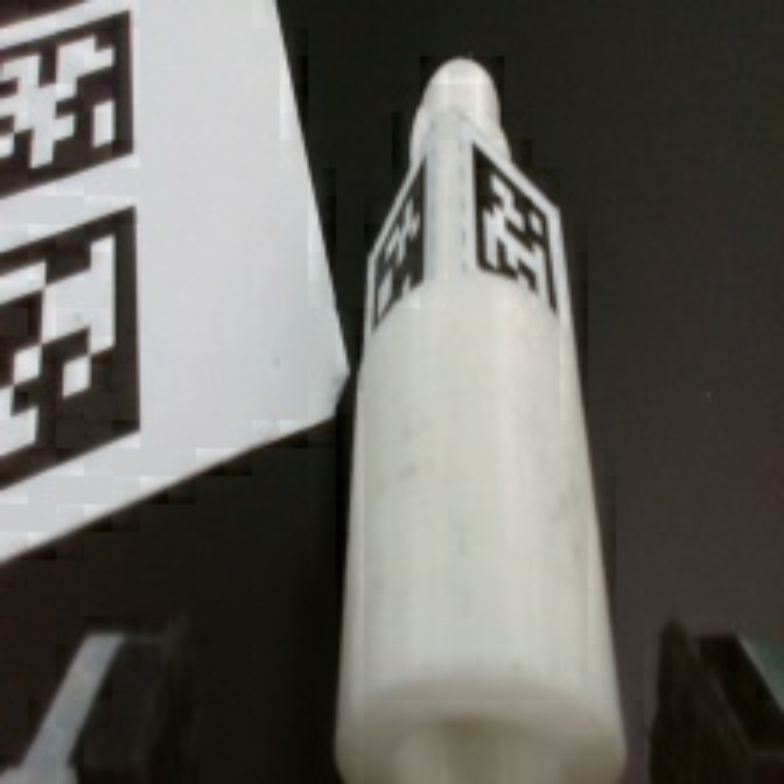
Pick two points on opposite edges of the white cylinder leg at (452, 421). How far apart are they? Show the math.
Actual span: about 3.7 cm
Edge pixels: (355, 421), (582, 421)
Apparent span = 582 - 355 = 227 px
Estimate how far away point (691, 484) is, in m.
0.12
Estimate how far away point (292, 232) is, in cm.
15.7
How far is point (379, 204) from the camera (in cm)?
16.2
